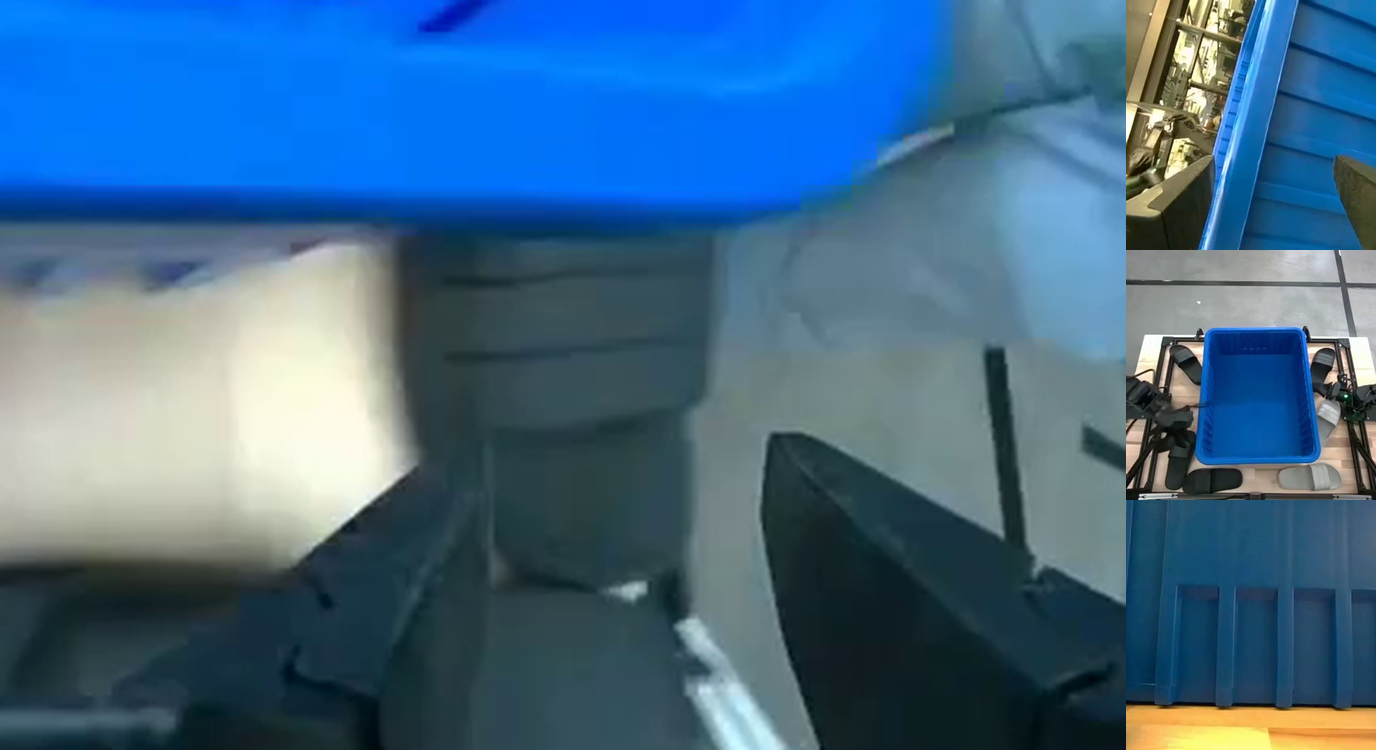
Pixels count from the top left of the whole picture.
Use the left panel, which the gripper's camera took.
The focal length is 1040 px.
Is the dark slide at <553, 416> on the gripper's right or left side?
left
How far is the dark slide at <553, 416> beyond where the jaws currently end, along the gripper axis? Roughly is fine.
19 cm
